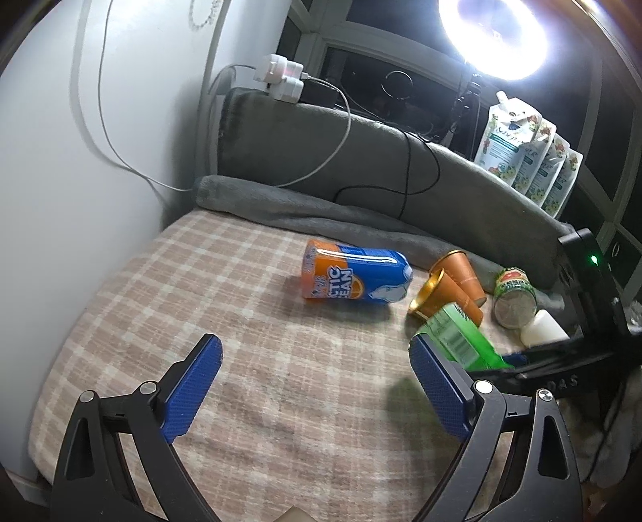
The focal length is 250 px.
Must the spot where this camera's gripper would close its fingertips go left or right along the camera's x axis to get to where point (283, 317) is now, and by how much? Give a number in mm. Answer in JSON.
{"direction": "left", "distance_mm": 34}

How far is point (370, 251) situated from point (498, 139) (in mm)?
444

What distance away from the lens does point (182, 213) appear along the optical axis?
42.0cm

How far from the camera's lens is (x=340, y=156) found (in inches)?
14.22

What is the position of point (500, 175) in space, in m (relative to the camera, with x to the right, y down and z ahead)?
(0.407, -0.203, 0.408)

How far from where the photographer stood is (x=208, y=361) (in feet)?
0.313

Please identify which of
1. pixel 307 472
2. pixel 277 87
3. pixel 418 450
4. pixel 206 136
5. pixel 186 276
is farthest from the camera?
pixel 206 136

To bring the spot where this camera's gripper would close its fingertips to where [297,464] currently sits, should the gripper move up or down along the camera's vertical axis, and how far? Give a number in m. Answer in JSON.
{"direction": "down", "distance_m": 0.109}

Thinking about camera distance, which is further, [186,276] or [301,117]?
[301,117]

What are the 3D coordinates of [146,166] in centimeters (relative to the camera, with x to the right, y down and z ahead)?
(-24.9, -14.8, 27.9)

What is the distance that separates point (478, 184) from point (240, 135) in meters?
0.411

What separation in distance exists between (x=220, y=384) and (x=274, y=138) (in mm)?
353

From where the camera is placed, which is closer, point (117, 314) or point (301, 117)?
point (117, 314)

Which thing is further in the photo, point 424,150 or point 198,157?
point 198,157

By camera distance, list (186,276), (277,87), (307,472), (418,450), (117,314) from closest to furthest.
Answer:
(307,472) < (418,450) < (117,314) < (186,276) < (277,87)

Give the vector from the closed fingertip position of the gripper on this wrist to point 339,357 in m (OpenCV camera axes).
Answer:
(0.023, 0.053, 0.100)

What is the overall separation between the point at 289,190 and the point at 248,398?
1.030 ft

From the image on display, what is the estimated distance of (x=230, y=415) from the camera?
0.514ft

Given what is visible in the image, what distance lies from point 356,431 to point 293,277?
0.629 ft

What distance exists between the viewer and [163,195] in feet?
1.140

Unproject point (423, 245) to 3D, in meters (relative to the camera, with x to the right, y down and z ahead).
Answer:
(0.175, -0.035, 0.378)

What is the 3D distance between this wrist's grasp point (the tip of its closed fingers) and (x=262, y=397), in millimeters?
94

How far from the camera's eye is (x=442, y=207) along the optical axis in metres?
0.376

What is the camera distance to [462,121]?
0.349 m

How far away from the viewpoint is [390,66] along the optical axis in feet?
2.581

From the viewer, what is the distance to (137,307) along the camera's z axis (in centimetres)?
20.3

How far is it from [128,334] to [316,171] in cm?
34.6
